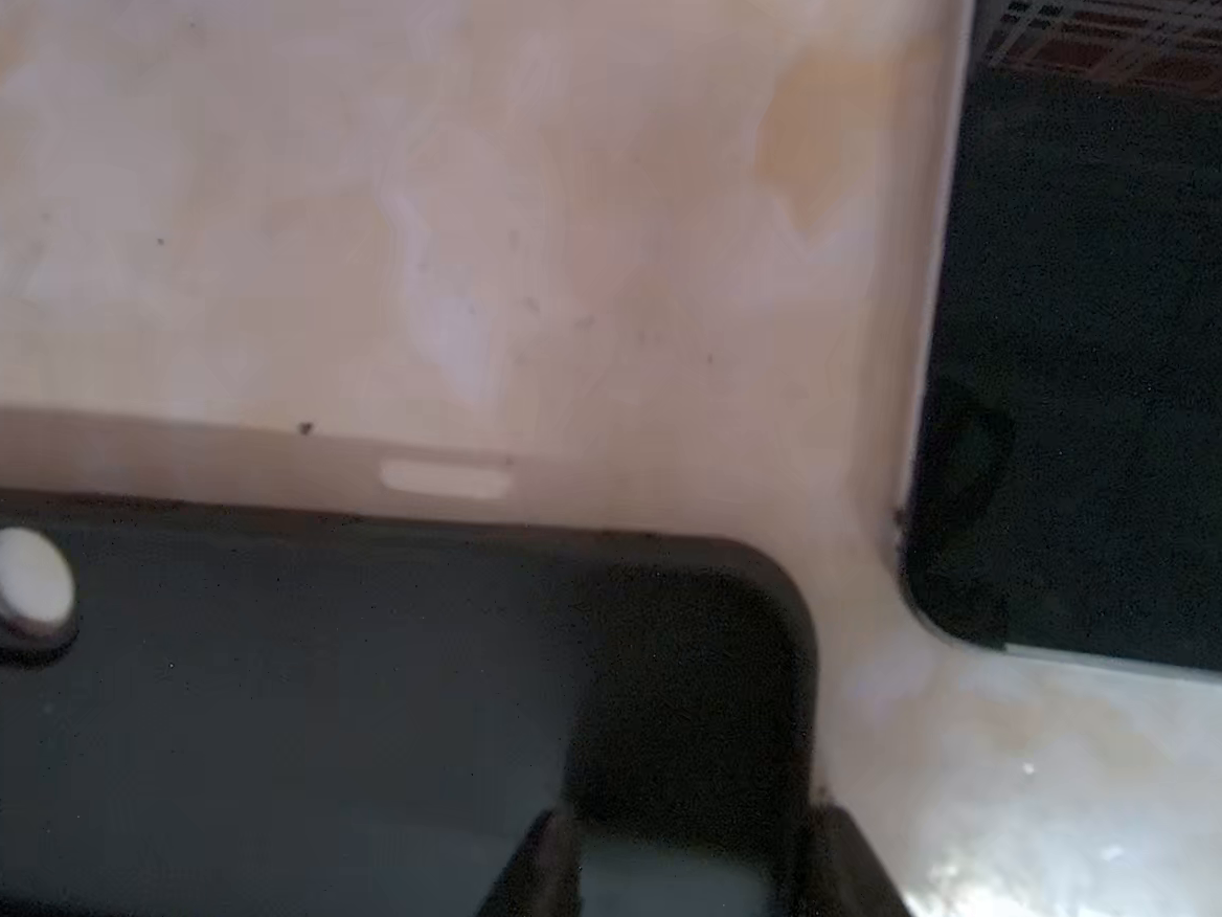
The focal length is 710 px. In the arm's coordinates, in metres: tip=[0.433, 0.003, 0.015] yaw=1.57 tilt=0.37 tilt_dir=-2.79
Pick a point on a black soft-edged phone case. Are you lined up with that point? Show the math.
Black soft-edged phone case: at (203, 807)
Spot straight below the gripper: (680, 850)
Gap right in the picture ≈ -0.072 m
Gap up in the picture ≈ 0.000 m
Picture right, in the arm's axes = (cos(yaw), sin(yaw)) = (cos(1.57), sin(1.57)) = (0.001, 1.000)
Picture up, in the arm's axes = (-sin(yaw), cos(yaw)) = (-1.000, 0.001)
Move = gap right × picture right + gap up × picture up = -0.072 × (0.001, 1.000) + 0.000 × (-1.000, 0.001) = (0.000, -0.072) m
Target = tip + move = (0.433, 0.003) + (0.000, -0.072) = (0.433, -0.069) m
Length of the move = √(0.000² + (-0.072)²) = 0.072 m
Lined up (within 0.02 m)? 0.072 ≥ 0.02, so no
